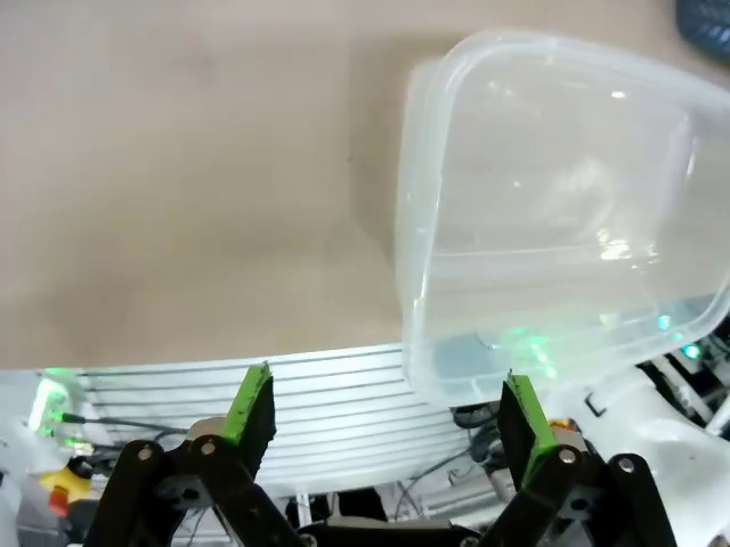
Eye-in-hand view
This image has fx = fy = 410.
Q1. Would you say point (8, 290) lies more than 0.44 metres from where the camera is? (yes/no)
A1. no

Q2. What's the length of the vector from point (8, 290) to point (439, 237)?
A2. 0.340 metres

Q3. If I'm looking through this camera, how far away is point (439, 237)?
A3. 0.295 metres

